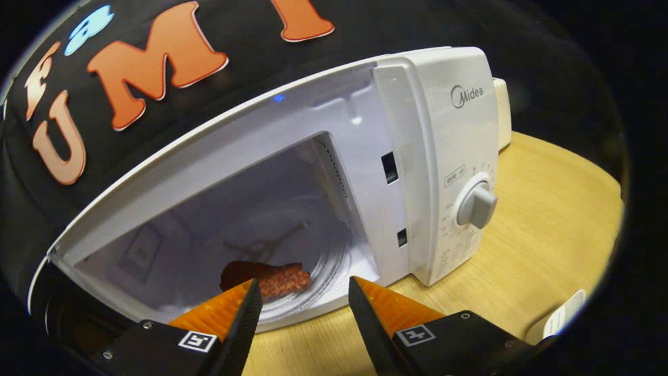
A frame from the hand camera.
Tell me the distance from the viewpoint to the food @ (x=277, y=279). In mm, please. Roughly 235 millimetres from the viewpoint.
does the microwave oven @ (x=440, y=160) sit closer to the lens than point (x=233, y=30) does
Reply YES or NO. YES
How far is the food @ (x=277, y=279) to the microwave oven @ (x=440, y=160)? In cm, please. roughly 22.8 centimetres
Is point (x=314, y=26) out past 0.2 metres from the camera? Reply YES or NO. YES
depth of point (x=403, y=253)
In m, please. 0.200 metres or so.
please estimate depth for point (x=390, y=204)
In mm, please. It's roughly 158 millimetres from the lens.
